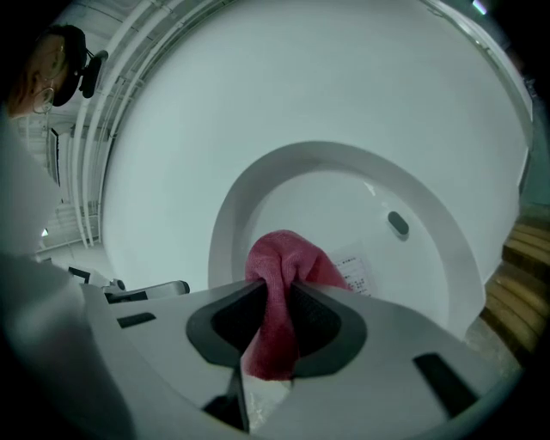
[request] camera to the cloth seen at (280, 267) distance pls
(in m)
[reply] approx. 0.107 m
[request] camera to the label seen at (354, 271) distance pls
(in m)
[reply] approx. 0.165 m
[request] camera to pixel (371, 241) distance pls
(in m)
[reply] approx. 0.160 m
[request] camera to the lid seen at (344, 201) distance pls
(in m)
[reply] approx. 0.177 m
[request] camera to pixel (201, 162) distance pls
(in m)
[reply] approx. 0.337 m
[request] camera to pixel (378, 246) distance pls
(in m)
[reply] approx. 0.156 m
